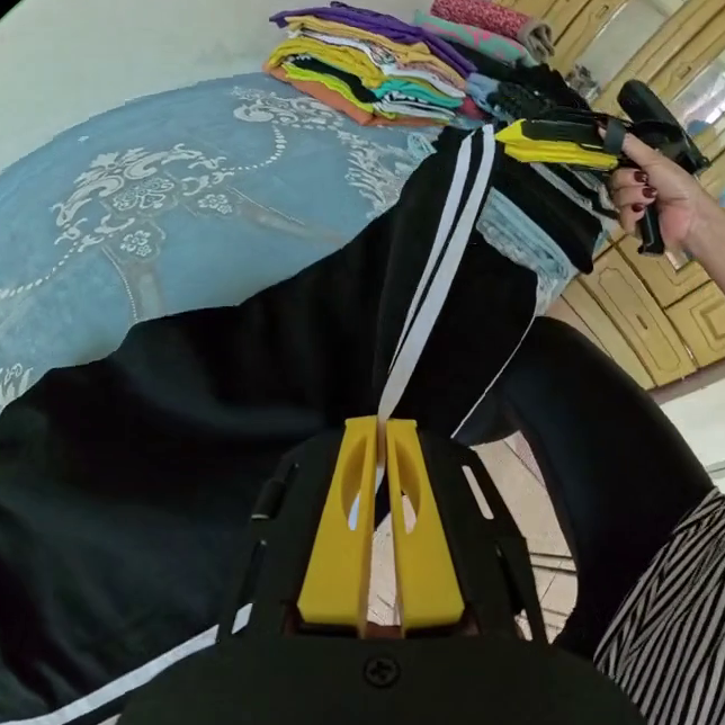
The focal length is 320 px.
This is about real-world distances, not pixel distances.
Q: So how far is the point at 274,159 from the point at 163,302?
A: 14.4 in.
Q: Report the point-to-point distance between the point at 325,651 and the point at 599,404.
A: 18.0 in.
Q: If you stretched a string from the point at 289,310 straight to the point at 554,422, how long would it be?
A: 14.7 in.
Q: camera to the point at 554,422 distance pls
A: 15.5 in.
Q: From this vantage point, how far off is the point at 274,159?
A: 20.9 in.
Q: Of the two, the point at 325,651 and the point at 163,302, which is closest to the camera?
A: The point at 325,651.
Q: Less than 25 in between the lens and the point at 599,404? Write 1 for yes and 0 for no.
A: 1
